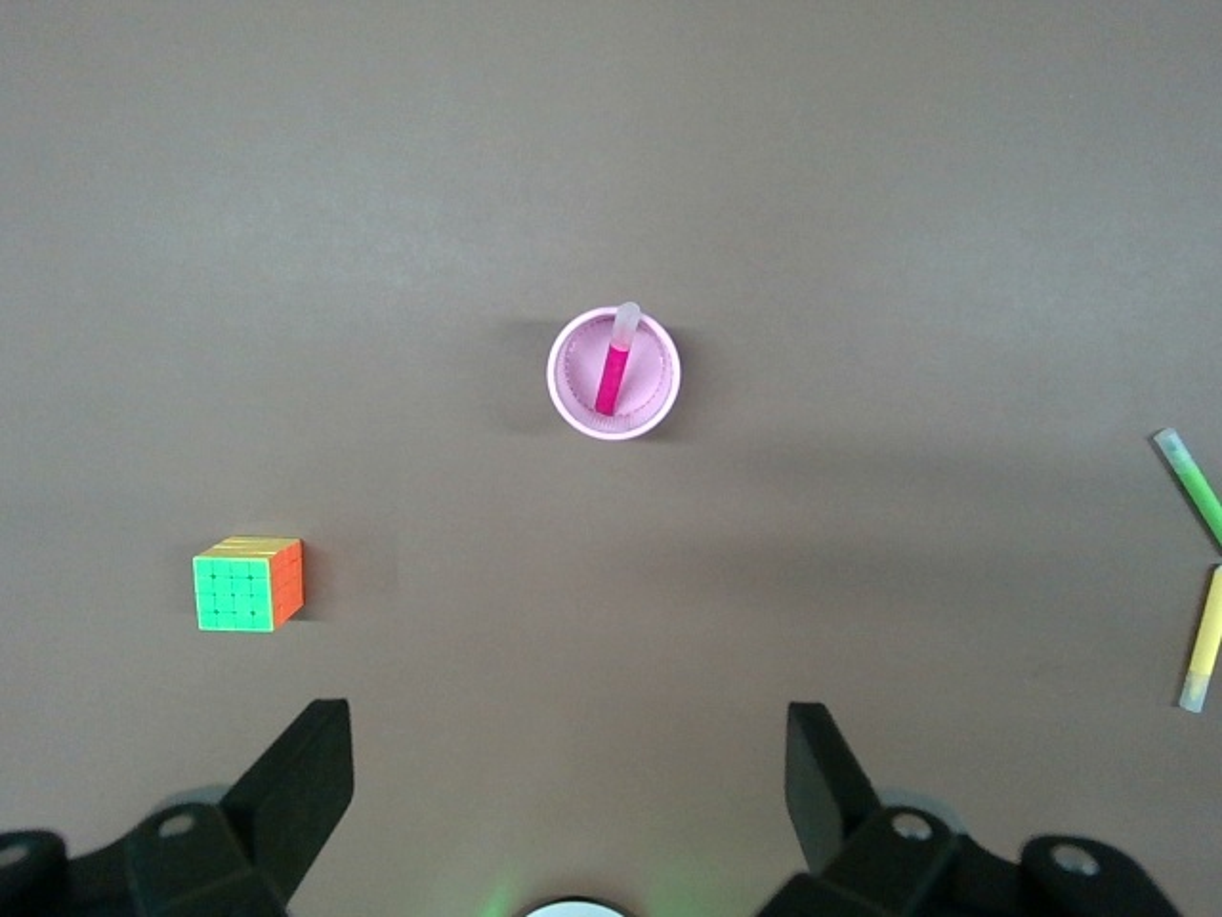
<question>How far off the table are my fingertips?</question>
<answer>about 45.4 centimeters</answer>
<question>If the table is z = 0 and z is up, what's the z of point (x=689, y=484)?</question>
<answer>about 0.0 centimeters</answer>
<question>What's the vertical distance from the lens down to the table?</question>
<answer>about 60.5 centimeters</answer>
